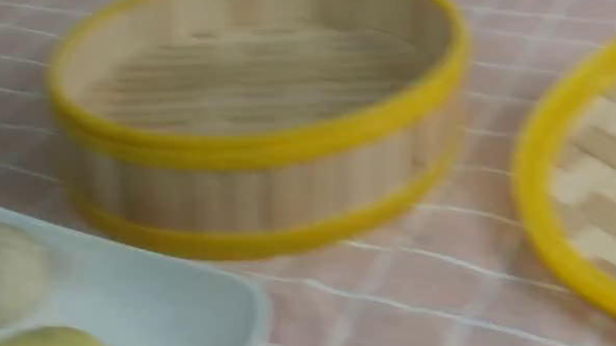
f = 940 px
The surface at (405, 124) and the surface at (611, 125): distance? About 11.9cm
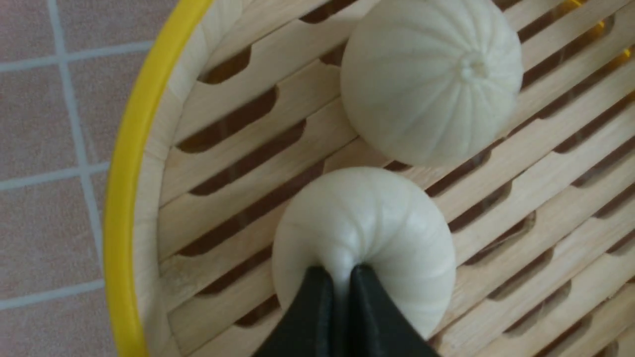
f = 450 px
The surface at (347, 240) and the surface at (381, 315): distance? About 2.2cm
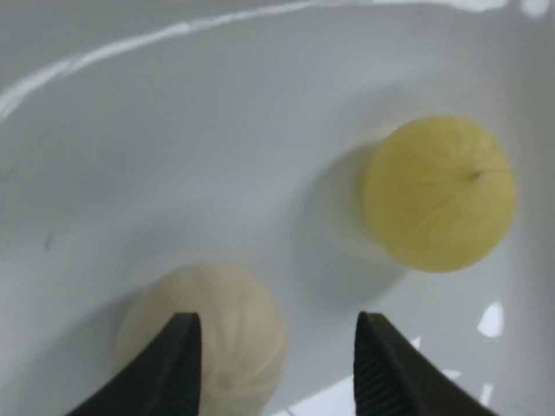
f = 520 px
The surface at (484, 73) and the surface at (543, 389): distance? About 14.5cm
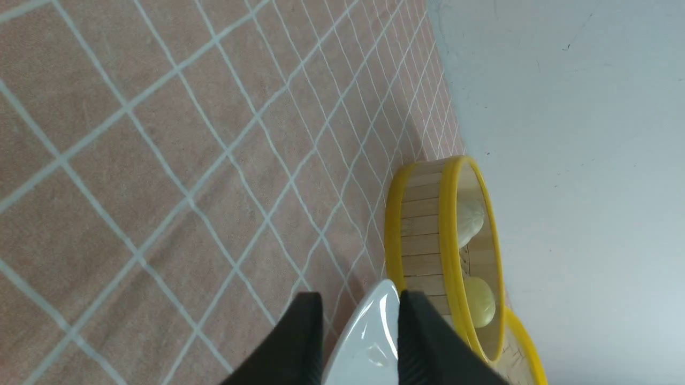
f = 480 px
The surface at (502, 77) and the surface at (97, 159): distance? About 68.9cm
